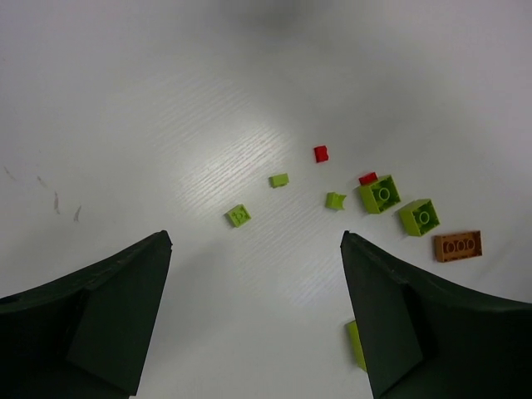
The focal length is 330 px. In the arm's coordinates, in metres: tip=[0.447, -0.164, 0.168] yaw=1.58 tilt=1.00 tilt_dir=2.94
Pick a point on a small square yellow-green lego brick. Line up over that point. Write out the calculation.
Small square yellow-green lego brick: at (238, 215)
Spot straight below the gripper: (209, 236)
Offset right in the image ≈ 0.025 m
Offset up in the image ≈ 0.019 m
Image right, in the arm's axes = (cos(yaw), sin(yaw)) = (cos(1.58), sin(1.58)) = (-0.009, 1.000)
Image up, in the arm's axes = (-sin(yaw), cos(yaw)) = (-1.000, -0.009)
Move = offset right · image right + offset up · image up = 0.025 · (-0.009, 1.000) + 0.019 · (-1.000, -0.009) = (-0.019, 0.025) m
Target = tip + move = (0.447, -0.164) + (-0.019, 0.025) = (0.428, -0.139) m
Distance to move = √((-0.019)² + 0.025²) = 0.031 m
Lined up to begin with (within 0.02 m)? 0.031 ≥ 0.02, so no
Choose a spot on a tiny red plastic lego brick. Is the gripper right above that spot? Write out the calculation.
Tiny red plastic lego brick: at (320, 151)
Spot straight below the gripper: (209, 236)
Offset right in the image ≈ 0.111 m
Offset up in the image ≈ 0.084 m
Image right, in the arm's axes = (cos(yaw), sin(yaw)) = (cos(1.58), sin(1.58)) = (-0.009, 1.000)
Image up, in the arm's axes = (-sin(yaw), cos(yaw)) = (-1.000, -0.009)
Move = offset right · image right + offset up · image up = 0.111 · (-0.009, 1.000) + 0.084 · (-1.000, -0.009) = (-0.085, 0.110) m
Target = tip + move = (0.447, -0.164) + (-0.085, 0.110) = (0.362, -0.054) m
Distance to move = √((-0.085)² + 0.110²) = 0.139 m
Lined up (within 0.02 m)? 0.139 ≥ 0.02, so no
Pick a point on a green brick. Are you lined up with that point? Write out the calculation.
Green brick: at (418, 215)
Spot straight below the gripper: (209, 236)
Offset right in the image ≈ 0.223 m
Offset up in the image ≈ 0.019 m
Image right, in the arm's axes = (cos(yaw), sin(yaw)) = (cos(1.58), sin(1.58)) = (-0.009, 1.000)
Image up, in the arm's axes = (-sin(yaw), cos(yaw)) = (-1.000, -0.009)
Move = offset right · image right + offset up · image up = 0.223 · (-0.009, 1.000) + 0.019 · (-1.000, -0.009) = (-0.021, 0.223) m
Target = tip + move = (0.447, -0.164) + (-0.021, 0.223) = (0.426, 0.059) m
Distance to move = √((-0.021)² + 0.223²) = 0.224 m
Lined up (within 0.02 m)? 0.224 ≥ 0.02, so no
